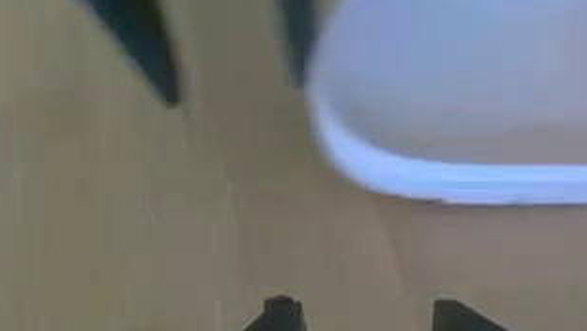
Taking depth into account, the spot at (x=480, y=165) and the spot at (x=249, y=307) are 0.087 m apart.
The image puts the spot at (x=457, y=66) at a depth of 0.213 m.
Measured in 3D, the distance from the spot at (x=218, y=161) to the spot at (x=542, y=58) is 0.117 m.
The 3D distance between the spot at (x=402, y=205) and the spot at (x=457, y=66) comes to 0.051 m.
